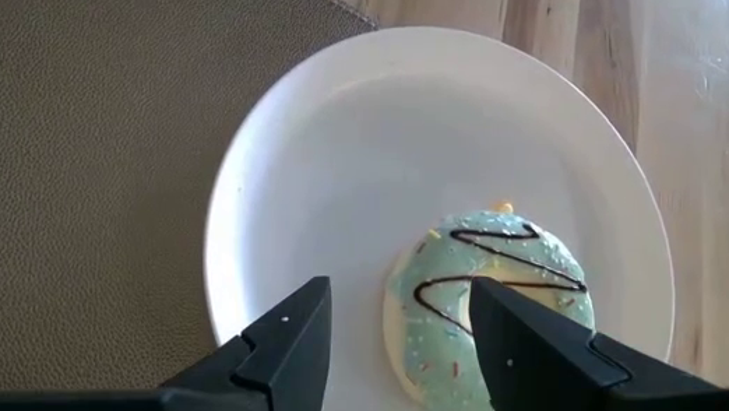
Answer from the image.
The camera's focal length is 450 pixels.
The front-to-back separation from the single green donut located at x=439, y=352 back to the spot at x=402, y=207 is 43 mm.
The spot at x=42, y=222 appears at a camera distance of 160 mm.
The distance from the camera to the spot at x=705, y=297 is 225 mm.
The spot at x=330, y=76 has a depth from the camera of 198 mm.
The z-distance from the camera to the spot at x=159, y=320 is 160 mm.
